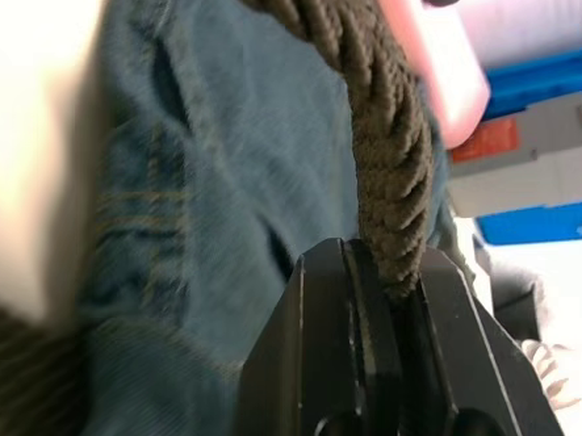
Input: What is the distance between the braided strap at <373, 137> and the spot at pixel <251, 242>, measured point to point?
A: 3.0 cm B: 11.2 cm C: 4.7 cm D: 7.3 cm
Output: B
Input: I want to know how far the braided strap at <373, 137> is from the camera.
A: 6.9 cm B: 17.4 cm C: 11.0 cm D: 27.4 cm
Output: A
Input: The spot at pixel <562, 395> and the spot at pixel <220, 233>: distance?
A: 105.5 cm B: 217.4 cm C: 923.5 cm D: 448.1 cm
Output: A
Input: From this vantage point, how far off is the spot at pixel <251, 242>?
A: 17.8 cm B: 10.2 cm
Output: A
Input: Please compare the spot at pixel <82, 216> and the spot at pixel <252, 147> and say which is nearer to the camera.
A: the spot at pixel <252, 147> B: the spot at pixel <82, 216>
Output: B
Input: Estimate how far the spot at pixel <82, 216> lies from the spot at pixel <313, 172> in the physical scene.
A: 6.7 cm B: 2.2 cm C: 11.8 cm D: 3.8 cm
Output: C
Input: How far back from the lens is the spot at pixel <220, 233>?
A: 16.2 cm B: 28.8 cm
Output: A
